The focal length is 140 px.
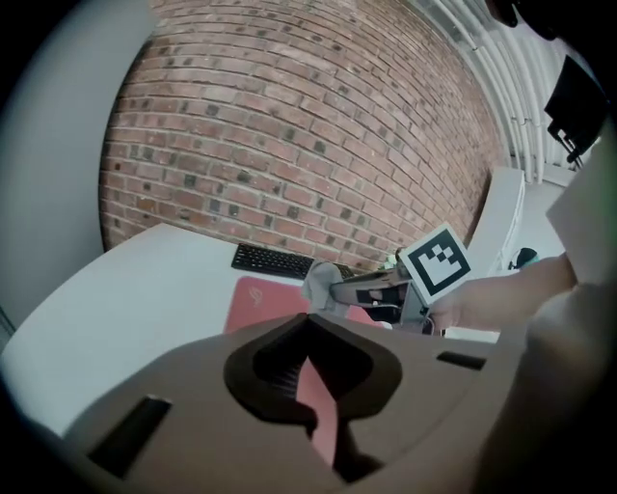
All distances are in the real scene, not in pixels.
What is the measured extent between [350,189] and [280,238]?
31.6 cm

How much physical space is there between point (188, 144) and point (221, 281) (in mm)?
437

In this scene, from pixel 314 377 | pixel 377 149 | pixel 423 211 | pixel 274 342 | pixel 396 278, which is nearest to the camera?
pixel 274 342

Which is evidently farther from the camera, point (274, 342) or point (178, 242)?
point (178, 242)

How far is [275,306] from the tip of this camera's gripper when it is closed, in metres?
0.22

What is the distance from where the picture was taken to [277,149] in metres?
0.40

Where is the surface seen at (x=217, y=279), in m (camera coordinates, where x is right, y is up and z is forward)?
(-0.207, -0.083, 0.301)

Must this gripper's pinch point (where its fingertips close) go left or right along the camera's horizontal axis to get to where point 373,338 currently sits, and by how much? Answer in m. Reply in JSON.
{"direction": "right", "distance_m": 0.029}

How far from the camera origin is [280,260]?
0.45 meters

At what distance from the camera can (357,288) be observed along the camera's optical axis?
19.4cm

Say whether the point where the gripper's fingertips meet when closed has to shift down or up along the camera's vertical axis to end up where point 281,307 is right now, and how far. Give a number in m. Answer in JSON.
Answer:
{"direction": "down", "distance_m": 0.089}

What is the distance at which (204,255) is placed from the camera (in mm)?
357

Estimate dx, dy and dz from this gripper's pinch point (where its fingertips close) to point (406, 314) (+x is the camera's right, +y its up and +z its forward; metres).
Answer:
(0.107, -0.028, 0.029)

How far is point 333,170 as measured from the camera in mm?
464

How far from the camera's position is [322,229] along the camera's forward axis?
1.788 feet

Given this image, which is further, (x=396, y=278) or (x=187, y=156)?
(x=187, y=156)

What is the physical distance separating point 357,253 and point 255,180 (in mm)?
499

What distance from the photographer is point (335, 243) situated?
583mm

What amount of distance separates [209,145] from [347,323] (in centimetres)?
54.9

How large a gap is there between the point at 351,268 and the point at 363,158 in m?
0.47

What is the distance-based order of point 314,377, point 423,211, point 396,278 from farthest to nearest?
point 423,211 → point 314,377 → point 396,278

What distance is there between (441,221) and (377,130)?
26.29 inches

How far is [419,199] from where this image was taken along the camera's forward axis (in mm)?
590

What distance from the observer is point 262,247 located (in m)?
0.52

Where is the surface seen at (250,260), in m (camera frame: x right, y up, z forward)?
(-0.161, -0.047, 0.398)

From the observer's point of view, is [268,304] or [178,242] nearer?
[268,304]

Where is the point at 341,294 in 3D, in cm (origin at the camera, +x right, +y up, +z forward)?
(5.5, -8.0, 21.7)
